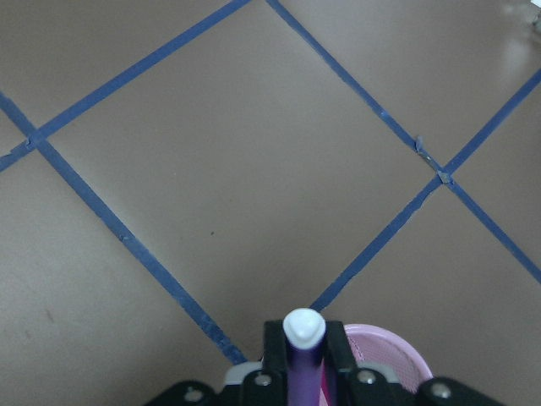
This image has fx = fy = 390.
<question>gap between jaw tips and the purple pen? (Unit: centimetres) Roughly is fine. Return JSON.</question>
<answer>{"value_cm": 2}</answer>
